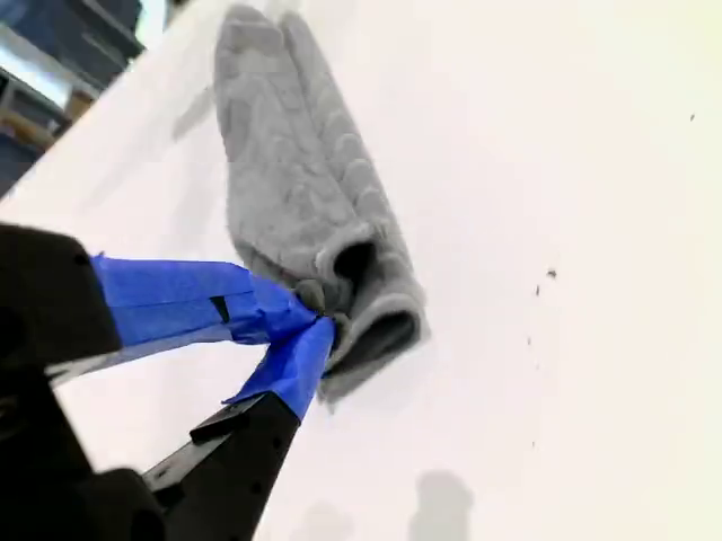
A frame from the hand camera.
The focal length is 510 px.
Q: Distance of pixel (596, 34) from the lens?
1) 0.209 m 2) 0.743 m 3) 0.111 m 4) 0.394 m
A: 1
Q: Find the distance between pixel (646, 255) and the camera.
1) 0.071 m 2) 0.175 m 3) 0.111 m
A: 2
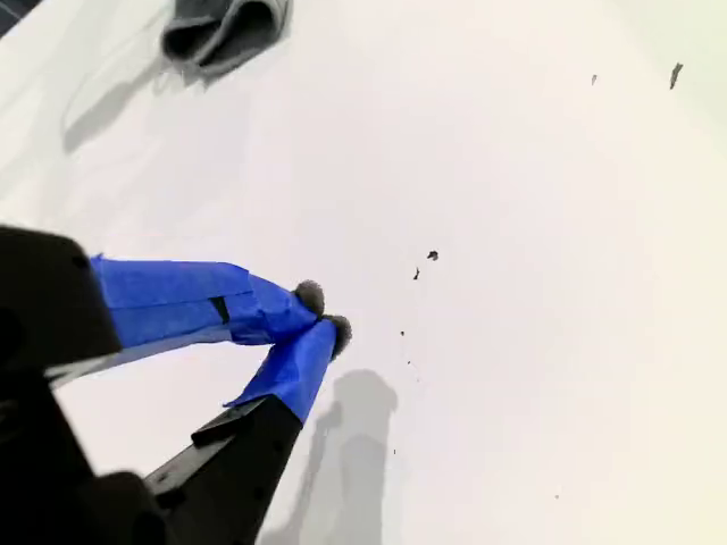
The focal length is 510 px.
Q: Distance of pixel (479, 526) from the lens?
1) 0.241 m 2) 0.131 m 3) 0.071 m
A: 2
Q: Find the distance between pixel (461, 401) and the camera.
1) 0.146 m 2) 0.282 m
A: 1
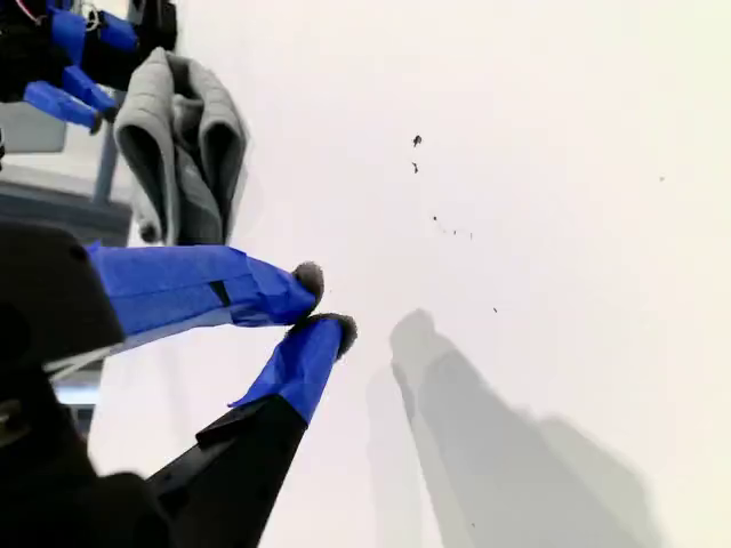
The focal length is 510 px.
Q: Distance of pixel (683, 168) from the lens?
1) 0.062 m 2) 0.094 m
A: 2
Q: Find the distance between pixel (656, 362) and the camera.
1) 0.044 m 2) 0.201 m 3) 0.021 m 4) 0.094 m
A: 4
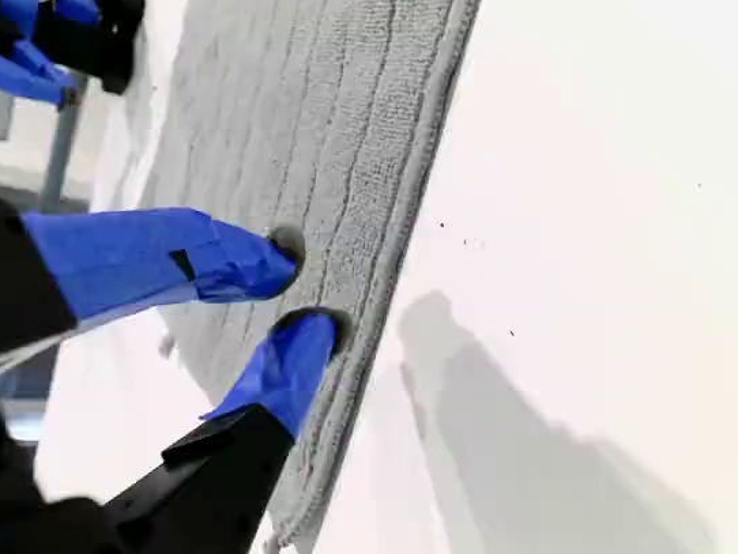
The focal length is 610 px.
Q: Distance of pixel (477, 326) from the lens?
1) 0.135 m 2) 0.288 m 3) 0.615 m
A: 1
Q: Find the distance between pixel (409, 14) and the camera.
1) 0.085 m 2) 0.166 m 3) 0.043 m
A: 2
